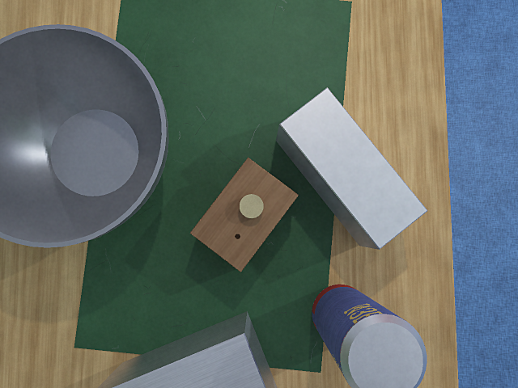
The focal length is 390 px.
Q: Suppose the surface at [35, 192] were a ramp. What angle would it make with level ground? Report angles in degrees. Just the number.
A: 50
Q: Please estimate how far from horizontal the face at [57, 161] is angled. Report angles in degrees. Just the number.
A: 0
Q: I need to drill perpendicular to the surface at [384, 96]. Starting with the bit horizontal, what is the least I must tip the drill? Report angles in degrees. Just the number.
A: 90
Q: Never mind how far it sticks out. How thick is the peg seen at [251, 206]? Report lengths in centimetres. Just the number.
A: 2
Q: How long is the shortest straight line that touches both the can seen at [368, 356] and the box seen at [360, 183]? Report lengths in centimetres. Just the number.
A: 4
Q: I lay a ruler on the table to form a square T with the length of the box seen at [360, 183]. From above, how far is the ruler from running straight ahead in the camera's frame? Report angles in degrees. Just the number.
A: 52
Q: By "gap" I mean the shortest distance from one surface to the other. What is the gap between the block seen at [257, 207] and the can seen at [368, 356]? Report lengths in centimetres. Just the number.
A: 7
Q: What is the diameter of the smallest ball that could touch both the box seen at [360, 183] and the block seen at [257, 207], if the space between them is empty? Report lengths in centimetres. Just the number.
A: 2
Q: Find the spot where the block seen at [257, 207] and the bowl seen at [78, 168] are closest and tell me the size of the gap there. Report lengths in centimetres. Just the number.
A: 4
